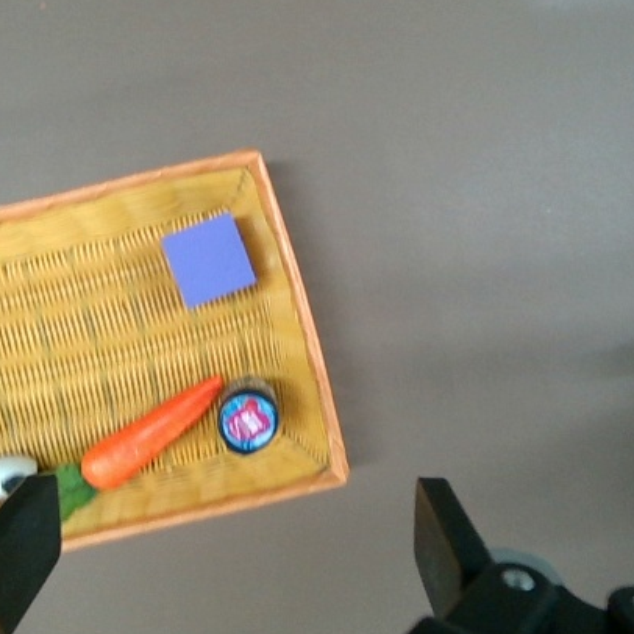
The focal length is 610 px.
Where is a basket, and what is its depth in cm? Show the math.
Location: (85, 339)
Opposite edges: (25, 201), (104, 539)
Apparent span = sqrt((104 - 25)^2 + (539 - 201)^2) = 347 px
Physical span ≈ 27.9 cm
Distance = focal length * physical span / apparent span = 610 * 27.9 / 347 = 49.0 cm
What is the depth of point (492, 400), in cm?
56.6
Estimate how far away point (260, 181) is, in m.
0.489
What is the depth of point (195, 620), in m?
0.558
